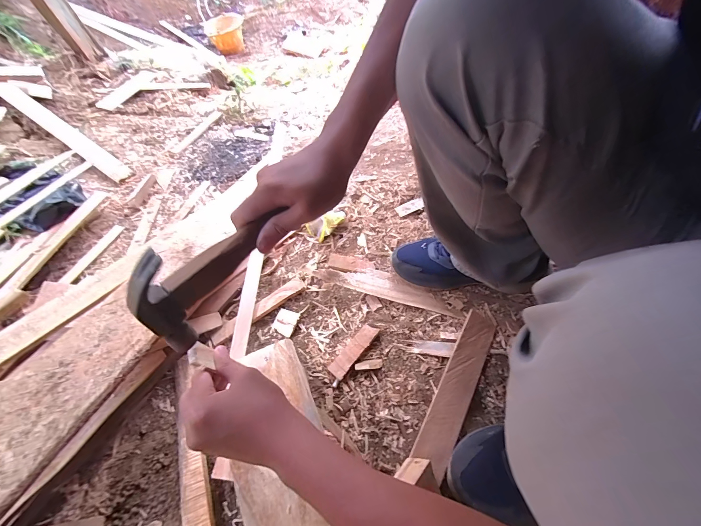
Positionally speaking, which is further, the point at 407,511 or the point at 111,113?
the point at 111,113

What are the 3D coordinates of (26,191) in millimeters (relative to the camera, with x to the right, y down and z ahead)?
(-740, -164, 681)

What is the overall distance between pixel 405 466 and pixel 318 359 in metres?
0.218

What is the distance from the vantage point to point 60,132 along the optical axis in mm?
822

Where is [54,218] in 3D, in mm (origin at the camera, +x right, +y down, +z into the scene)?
(-659, -99, 664)

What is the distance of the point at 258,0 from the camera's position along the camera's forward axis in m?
2.178

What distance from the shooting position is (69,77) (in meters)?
1.021

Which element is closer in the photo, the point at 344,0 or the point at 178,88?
the point at 178,88

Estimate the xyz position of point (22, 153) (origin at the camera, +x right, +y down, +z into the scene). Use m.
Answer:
(-0.859, -0.286, 0.780)

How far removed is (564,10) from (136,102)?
51.15 inches

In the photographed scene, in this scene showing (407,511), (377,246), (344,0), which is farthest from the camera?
(344,0)

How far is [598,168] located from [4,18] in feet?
7.011

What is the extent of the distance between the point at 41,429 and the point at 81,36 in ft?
4.220

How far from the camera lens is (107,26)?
1353mm

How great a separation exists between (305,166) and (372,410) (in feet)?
1.314

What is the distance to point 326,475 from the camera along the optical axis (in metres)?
0.238

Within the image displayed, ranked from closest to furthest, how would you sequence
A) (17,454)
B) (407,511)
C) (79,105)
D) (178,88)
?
(407,511), (17,454), (79,105), (178,88)

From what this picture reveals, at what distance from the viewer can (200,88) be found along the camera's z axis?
1.135 m

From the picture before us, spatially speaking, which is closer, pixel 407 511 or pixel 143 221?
pixel 407 511

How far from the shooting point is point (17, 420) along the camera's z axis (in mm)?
391

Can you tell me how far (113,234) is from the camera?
0.710 metres

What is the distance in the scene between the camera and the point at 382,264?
2.093 ft

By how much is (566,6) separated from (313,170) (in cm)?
20.9
